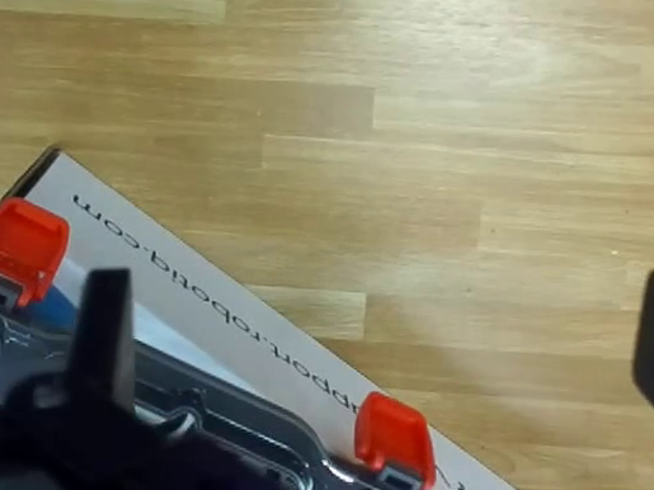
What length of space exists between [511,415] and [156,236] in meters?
0.217

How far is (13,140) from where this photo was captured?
1.510 feet

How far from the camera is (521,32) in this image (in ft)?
1.507

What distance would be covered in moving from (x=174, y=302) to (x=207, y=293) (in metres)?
0.043

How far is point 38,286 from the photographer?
1.112 ft

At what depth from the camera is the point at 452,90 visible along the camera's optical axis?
0.466 metres

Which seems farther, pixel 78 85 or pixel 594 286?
pixel 594 286

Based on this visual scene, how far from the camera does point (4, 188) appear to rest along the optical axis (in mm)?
468

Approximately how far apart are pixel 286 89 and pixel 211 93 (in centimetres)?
3.7

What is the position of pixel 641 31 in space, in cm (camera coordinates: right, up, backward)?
(15.0, 10.3, -46.3)

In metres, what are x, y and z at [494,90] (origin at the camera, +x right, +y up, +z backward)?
(0.081, 0.076, -0.468)

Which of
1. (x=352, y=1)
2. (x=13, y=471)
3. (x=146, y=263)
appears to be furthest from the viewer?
(x=352, y=1)

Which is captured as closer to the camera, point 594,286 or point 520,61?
point 520,61

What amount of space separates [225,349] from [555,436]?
0.220 m

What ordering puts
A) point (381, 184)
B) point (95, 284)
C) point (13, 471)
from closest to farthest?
point (13, 471)
point (95, 284)
point (381, 184)

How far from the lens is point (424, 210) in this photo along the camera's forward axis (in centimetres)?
48.6

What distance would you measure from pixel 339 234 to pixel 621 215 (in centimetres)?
14.2

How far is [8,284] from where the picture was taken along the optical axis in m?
0.331

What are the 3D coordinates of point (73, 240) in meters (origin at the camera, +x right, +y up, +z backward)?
(-0.107, 0.002, -0.384)

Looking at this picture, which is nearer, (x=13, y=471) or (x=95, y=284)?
(x=13, y=471)

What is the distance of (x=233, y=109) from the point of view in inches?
18.19

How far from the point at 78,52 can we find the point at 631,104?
274 mm

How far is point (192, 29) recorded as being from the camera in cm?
44.8
